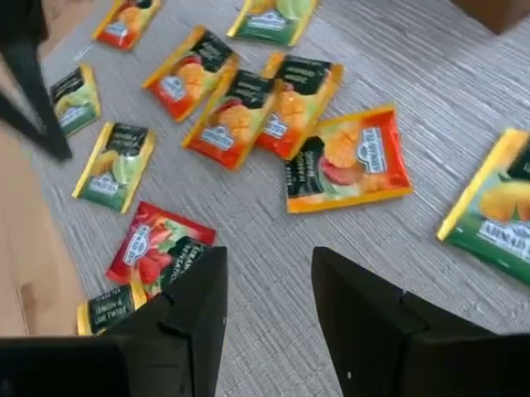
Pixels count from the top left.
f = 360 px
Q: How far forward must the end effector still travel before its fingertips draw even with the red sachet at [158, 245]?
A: Approximately 15 cm
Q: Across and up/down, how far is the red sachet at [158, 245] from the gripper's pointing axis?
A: Left: 8 cm and down: 7 cm
